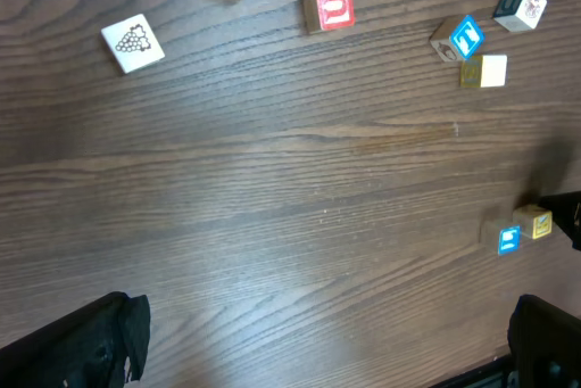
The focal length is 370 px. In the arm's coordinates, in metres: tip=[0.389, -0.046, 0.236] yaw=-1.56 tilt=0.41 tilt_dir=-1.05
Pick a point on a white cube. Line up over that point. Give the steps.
White cube: at (521, 7)
Going straight down, the gripper lands at: (210, 153)
Offset right in the picture ≈ 0.293 m
Offset up in the picture ≈ 0.133 m
Picture right, in the arm's axes = (cos(yaw), sin(yaw)) = (cos(-1.56), sin(-1.56)) = (0.011, -1.000)
Picture up, in the arm's axes = (-sin(yaw), cos(yaw)) = (1.000, 0.011)
Move = offset right × picture right + offset up × picture up = 0.293 × (0.011, -1.000) + 0.133 × (1.000, 0.011) = (0.136, -0.292) m
Target = tip + move = (0.389, -0.046) + (0.136, -0.292) = (0.525, -0.338) m
Length of the move = √(0.136² + (-0.292)²) = 0.322 m
Already lined up (within 0.02 m)? 0.322 ≥ 0.02, so no
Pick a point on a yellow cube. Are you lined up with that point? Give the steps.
Yellow cube: at (531, 216)
Going straight down, the gripper lands at: (210, 153)
Offset right in the picture ≈ 0.368 m
Offset up in the picture ≈ -0.093 m
Picture right, in the arm's axes = (cos(yaw), sin(yaw)) = (cos(-1.56), sin(-1.56)) = (0.011, -1.000)
Picture up, in the arm's axes = (-sin(yaw), cos(yaw)) = (1.000, 0.011)
Move = offset right × picture right + offset up × picture up = 0.368 × (0.011, -1.000) + (-0.093) × (1.000, 0.011) = (-0.089, -0.369) m
Target = tip + move = (0.389, -0.046) + (-0.089, -0.369) = (0.300, -0.415) m
Length of the move = √((-0.089)² + (-0.369)²) = 0.380 m
Lined up (within 0.02 m)? 0.380 ≥ 0.02, so no
